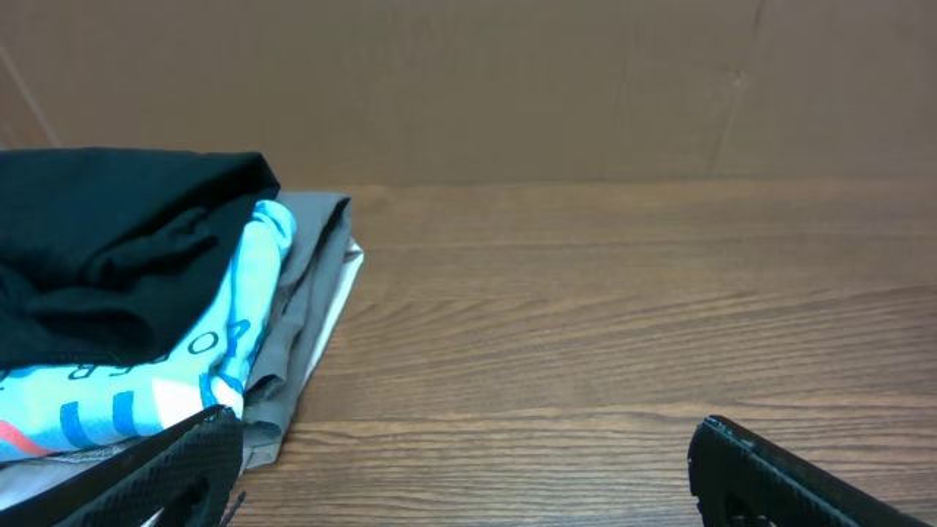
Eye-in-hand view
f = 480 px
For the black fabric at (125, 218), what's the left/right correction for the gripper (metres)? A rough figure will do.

0.20 m to the left

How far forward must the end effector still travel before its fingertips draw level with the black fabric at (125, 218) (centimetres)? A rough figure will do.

around 18 cm

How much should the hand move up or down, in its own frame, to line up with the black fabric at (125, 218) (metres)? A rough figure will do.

0.02 m down

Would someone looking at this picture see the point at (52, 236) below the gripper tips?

no

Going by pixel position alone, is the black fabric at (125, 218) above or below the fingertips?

above

